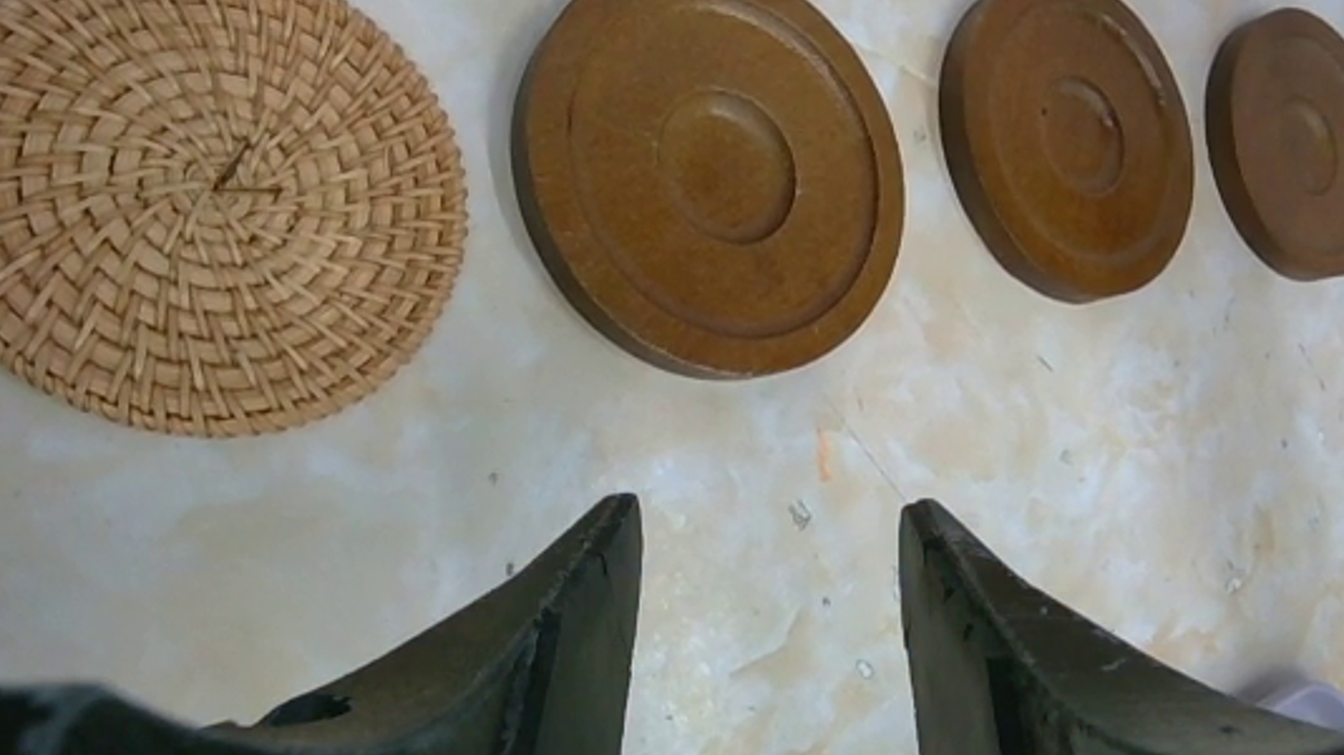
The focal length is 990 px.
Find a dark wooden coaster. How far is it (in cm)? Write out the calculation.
Location: (1292, 109)
Edge pixels: (1275, 13), (1319, 279)
Size in the image = sqrt((1319 - 1275)**2 + (279 - 13)**2) = 270 px
True size ~ 10.6 cm
Distance from the camera = focal length * true size / size in the image = 990 * 10.6 / 270 = 38.9 cm
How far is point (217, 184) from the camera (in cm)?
19.3
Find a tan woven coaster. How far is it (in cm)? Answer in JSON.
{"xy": [207, 220], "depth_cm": 19.2}
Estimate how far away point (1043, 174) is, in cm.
31.2
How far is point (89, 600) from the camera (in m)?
0.181
